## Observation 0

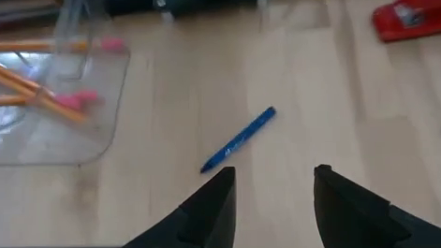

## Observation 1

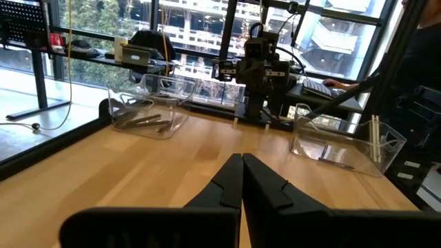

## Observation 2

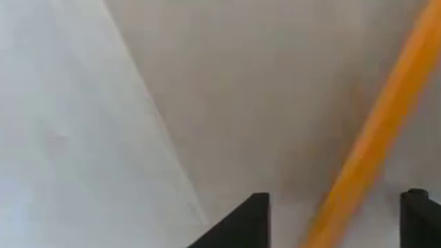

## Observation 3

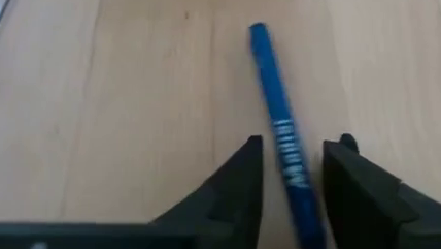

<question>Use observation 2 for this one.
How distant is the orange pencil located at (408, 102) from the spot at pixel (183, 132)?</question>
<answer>Roughly 57 mm in a straight line.</answer>
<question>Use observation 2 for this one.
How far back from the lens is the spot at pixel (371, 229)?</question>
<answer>Roughly 110 mm from the viewpoint.</answer>
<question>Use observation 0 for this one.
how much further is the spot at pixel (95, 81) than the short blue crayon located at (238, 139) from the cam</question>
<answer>Roughly 66 mm farther from the camera.</answer>
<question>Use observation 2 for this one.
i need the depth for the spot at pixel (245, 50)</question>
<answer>The camera is 106 mm from the spot at pixel (245, 50).</answer>
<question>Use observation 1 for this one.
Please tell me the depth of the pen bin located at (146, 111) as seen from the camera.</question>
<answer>Roughly 598 mm.</answer>
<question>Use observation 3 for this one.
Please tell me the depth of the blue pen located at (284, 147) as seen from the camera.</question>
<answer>Roughly 83 mm.</answer>
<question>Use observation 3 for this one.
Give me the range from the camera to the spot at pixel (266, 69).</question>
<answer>Somewhere near 92 mm.</answer>
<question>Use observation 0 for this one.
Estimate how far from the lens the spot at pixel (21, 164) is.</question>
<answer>I'd say 321 mm.</answer>
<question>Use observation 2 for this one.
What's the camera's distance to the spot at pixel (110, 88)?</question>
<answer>Looks like 119 mm.</answer>
